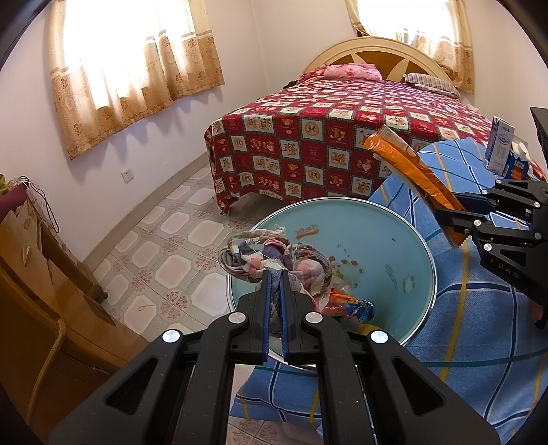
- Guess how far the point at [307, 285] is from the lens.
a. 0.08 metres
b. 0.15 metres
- b. 0.15 metres
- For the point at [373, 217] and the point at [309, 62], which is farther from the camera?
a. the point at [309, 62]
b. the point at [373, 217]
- a. the point at [309, 62]
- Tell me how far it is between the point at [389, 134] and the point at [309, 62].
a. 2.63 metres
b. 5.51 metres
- a. 2.63 metres
